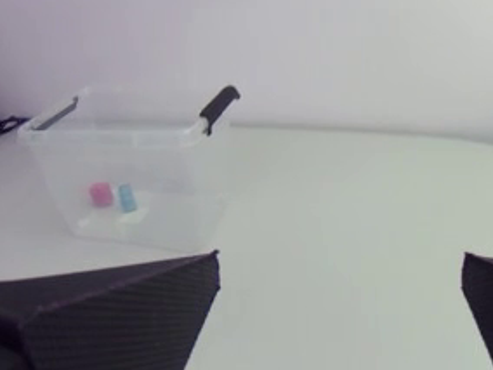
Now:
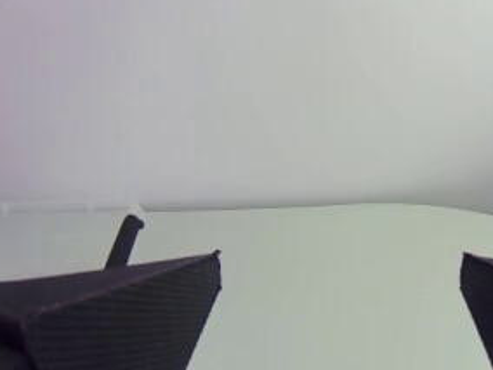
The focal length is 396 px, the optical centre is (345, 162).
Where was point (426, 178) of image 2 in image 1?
[491, 119]
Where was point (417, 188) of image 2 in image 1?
[482, 128]
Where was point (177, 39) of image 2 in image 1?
out of view
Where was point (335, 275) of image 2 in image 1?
[398, 180]
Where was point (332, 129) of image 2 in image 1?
[408, 62]
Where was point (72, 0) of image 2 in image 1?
out of view
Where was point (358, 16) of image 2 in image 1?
out of view
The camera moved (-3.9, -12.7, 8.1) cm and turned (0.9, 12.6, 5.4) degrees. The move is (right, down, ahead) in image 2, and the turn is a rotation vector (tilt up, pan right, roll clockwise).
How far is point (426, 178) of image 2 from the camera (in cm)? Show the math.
In image 1: (491, 119)
Lens distortion: too large to triangulate
Depth: about 74.7 cm
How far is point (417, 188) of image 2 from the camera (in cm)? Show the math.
In image 1: (482, 128)
Lens distortion: too large to triangulate
Depth: about 75.5 cm
